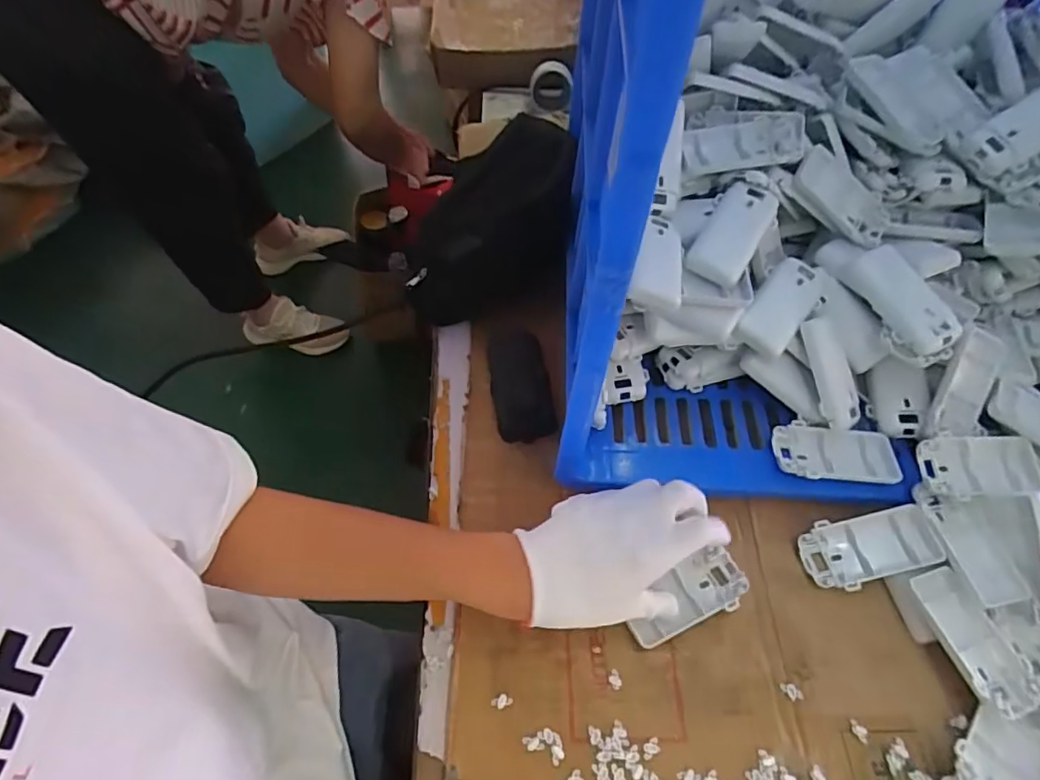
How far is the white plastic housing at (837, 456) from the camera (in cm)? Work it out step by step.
Opposite edges: (771, 446), (898, 463)
Real size ≈ 10.5 cm
Size in the image = √((898 − 771)² + (463 − 446)²) = 128 px
Focal length ≈ 580 px
Depth = focal length × real size ÷ size in the image = 580 × 10.5 ÷ 128 = 47.6 cm
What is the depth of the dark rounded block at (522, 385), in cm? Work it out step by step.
Opposite edges: (509, 328), (531, 442)
Real size ≈ 10.9 cm
Size in the image = √((531 − 509)² + (442 − 328)²) = 116 px
Depth = focal length × real size ÷ size in the image = 580 × 10.9 ÷ 116 = 54.5 cm
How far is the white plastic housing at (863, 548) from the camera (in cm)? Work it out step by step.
Opposite edges: (803, 568), (932, 527)
Real size ≈ 10.5 cm
Size in the image = √((932 − 803)² + (568 − 527)²) = 135 px
Depth = focal length × real size ÷ size in the image = 580 × 10.5 ÷ 135 = 45.1 cm
